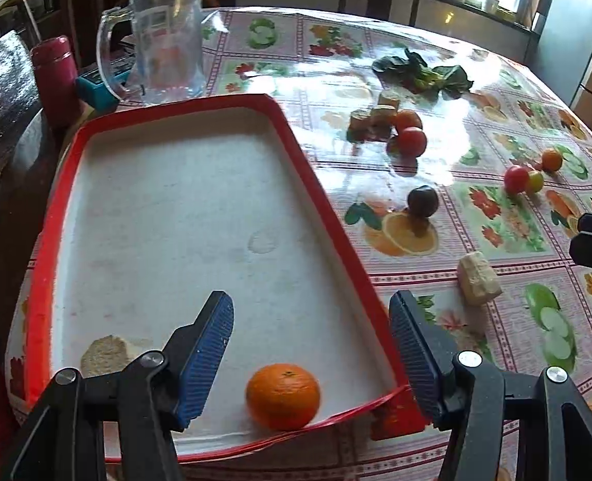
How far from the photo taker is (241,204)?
0.244m

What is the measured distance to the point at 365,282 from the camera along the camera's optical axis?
17.9cm

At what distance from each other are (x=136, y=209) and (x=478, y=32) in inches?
75.82

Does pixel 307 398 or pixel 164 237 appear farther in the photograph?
pixel 164 237

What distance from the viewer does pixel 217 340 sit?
0.099 metres

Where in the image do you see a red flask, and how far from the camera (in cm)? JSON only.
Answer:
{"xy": [55, 78], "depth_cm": 30.3}

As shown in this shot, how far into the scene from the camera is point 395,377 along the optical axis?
156mm

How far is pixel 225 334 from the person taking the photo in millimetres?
107

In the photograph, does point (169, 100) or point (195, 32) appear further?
point (169, 100)

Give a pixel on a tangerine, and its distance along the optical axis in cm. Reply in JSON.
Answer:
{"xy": [283, 395], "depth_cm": 13.1}

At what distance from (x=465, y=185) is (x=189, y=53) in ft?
1.062

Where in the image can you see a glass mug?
(167, 42)

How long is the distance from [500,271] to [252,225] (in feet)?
0.669

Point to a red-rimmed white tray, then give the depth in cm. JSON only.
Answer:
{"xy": [182, 207], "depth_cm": 23.7}

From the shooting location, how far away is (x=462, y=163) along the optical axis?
1.023 feet

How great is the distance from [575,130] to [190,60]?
0.696 meters

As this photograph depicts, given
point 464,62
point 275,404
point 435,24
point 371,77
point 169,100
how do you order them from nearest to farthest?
1. point 275,404
2. point 169,100
3. point 371,77
4. point 464,62
5. point 435,24

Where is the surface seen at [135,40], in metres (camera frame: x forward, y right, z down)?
(0.249, -0.171, -0.202)

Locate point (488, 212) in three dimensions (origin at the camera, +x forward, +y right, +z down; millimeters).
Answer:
(266, 186, -24)

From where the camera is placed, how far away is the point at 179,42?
0.265 m

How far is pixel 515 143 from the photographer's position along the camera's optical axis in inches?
14.36
